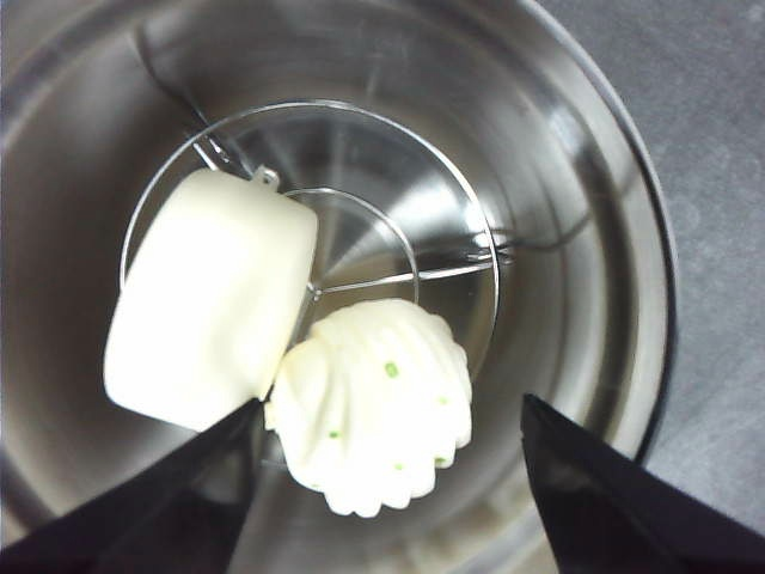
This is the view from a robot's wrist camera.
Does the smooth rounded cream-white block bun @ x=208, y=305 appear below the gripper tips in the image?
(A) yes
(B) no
(B) no
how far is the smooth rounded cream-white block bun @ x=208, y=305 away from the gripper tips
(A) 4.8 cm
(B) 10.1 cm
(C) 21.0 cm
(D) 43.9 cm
(A) 4.8 cm
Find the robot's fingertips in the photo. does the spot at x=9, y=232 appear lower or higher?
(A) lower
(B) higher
(B) higher
